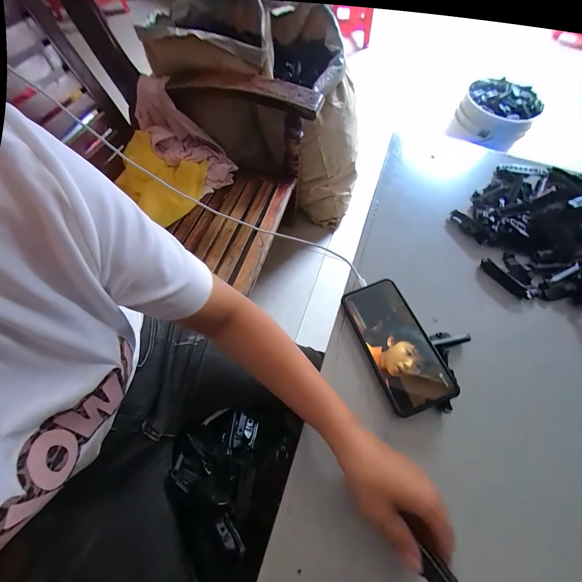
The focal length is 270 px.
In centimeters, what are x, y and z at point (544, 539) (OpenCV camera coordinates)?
(29.7, 29.1, 31.4)

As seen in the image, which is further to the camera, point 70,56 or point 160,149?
point 160,149

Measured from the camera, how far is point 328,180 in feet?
3.290

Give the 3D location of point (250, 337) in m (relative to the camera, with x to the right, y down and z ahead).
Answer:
(-0.046, 0.053, 0.305)

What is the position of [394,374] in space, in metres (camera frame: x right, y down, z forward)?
(0.130, 0.105, 0.335)

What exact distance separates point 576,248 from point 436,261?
21.3 cm

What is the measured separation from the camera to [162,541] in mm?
406

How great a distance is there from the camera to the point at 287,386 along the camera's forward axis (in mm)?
295

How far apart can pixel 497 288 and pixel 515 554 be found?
336 millimetres

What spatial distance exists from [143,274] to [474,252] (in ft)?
1.569

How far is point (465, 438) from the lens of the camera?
0.367m

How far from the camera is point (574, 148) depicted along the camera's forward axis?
4.007 ft

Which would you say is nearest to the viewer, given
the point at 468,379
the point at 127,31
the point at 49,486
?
the point at 49,486

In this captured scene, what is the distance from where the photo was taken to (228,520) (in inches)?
15.29

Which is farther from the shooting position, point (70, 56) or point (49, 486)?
point (70, 56)

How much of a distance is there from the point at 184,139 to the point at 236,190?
21.8 centimetres

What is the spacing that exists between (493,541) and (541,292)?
344 millimetres

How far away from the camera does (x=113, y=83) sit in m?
0.801

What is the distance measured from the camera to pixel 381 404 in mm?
339

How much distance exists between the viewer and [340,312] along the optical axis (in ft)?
1.263

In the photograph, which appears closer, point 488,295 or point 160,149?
point 488,295

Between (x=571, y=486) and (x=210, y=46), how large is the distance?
1056mm

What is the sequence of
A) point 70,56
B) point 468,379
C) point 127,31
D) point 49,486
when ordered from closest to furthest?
1. point 49,486
2. point 468,379
3. point 70,56
4. point 127,31
